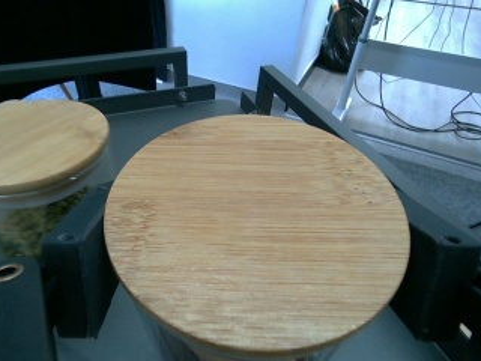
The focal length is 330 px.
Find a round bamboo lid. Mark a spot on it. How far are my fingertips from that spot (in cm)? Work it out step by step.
Where the fingertips would meet: at (236, 199), depth ~ 11.2 cm
Round bamboo lid: at (257, 226), depth ~ 6.8 cm
Forward = object depth - fingertip depth = 6.8 - 11.2 = -4.4 cm
Right of the fingertips ~ 0.1 cm
Down from the fingertips ~ 0.3 cm
Distance = sqrt(forward**2 + right**2 + down**2) = sqrt((-4.4)**2 + 0.1**2 + 0.3**2) = 4.4 cm
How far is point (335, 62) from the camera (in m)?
2.084
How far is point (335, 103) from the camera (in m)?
1.834
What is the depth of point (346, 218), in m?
0.070
